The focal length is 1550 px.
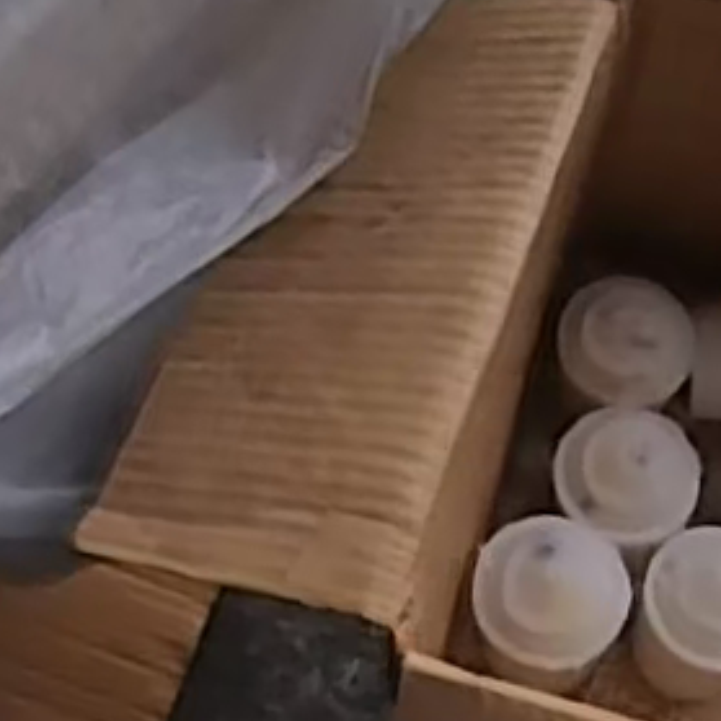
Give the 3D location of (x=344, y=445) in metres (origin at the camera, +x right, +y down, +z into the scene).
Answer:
(-0.004, 0.026, 0.496)

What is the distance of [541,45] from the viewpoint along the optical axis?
55.2 centimetres

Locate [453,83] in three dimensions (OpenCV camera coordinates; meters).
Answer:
(0.034, -0.102, 0.565)

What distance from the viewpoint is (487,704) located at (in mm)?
447

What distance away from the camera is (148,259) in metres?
0.505

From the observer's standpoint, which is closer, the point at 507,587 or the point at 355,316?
the point at 355,316

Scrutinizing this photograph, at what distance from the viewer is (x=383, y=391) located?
0.503 metres

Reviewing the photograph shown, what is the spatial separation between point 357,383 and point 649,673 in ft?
0.712

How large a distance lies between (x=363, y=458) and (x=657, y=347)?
0.668 feet

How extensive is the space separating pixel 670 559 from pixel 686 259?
13.5 centimetres

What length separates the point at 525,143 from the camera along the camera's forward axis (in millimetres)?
530

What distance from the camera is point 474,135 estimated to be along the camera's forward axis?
54.5 cm

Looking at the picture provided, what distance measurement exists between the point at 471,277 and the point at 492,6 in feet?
0.409

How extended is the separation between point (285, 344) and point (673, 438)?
17.7cm

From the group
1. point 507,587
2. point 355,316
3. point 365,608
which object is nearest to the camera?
point 365,608

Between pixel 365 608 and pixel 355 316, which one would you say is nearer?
pixel 365 608

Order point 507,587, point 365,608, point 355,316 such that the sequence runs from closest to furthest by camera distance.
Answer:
point 365,608 → point 355,316 → point 507,587

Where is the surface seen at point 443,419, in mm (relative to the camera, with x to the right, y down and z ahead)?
(26, 18, 487)

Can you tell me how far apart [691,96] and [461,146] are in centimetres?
12.5

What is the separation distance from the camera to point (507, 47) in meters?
0.559

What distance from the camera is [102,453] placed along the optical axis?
0.567m

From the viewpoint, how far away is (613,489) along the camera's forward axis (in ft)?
2.015
